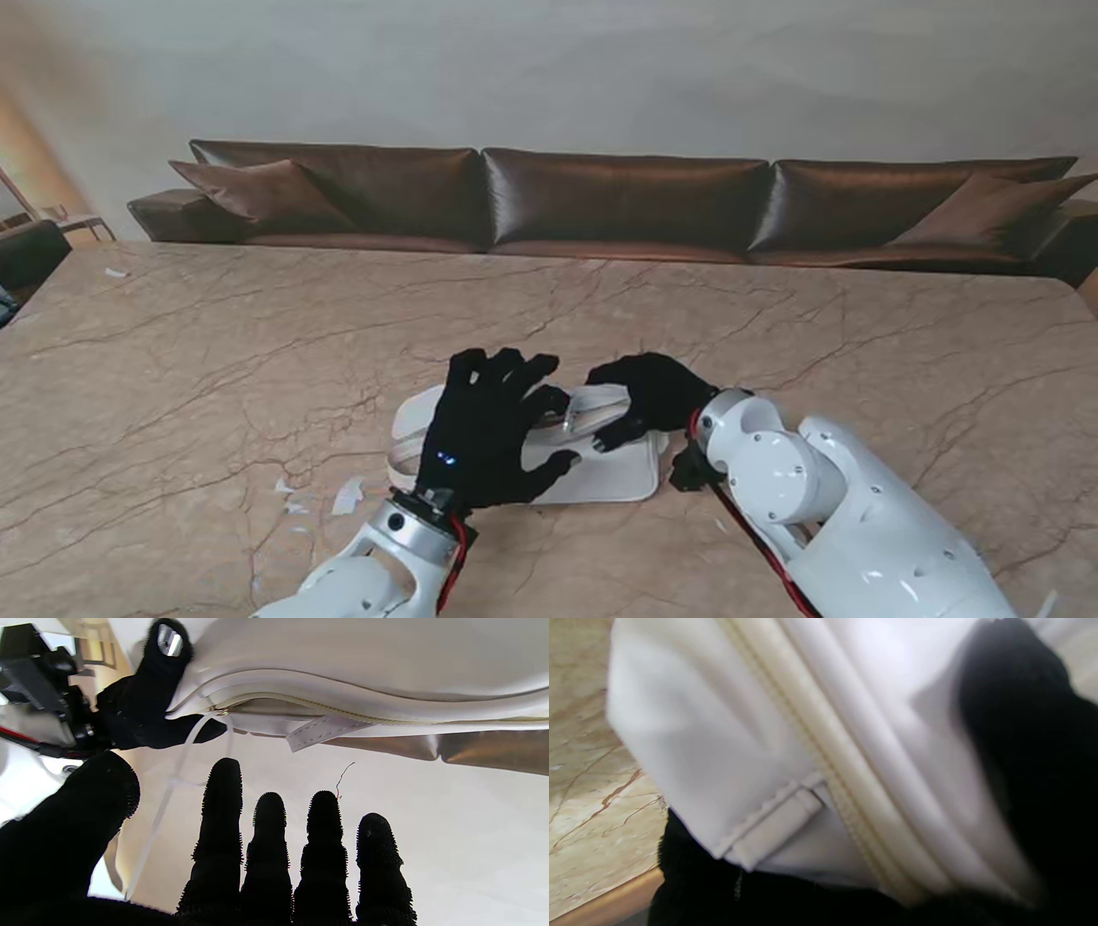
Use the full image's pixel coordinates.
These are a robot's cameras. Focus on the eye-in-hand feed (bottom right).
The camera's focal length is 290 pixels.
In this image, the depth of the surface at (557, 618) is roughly 3.6 in.
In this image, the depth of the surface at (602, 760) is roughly 6.2 in.
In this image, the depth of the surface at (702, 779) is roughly 2.7 in.
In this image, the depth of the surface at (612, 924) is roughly 13.2 in.
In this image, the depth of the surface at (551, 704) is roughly 4.5 in.
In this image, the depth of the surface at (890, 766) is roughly 2.3 in.
